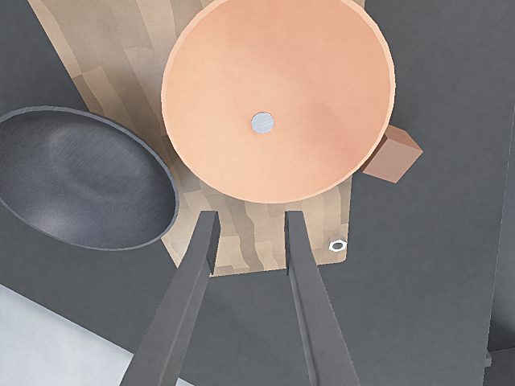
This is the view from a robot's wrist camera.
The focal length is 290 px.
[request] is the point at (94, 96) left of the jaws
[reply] yep
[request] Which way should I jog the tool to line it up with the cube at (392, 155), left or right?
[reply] right
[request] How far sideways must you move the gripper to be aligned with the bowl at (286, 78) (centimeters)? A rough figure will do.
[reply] 2 cm right
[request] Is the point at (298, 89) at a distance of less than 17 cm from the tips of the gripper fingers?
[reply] yep
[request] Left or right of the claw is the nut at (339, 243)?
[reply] right
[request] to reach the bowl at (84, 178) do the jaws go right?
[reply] nope
